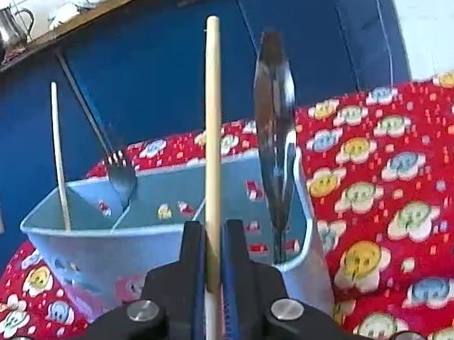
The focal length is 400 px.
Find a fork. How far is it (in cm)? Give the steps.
Position in the image: (118, 165)
Edges: (110, 150), (132, 195)
Size in the image = √((132 − 110)² + (195 − 150)²) = 50 px
Physical size ≈ 3.5 cm
Distance from the camera = focal length × physical size / size in the image = 400 × 3.5 / 50 = 28.0 cm
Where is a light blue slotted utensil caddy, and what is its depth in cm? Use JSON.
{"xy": [103, 259], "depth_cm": 22.3}
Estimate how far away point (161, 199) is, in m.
0.27
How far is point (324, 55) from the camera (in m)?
1.22
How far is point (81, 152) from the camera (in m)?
0.81
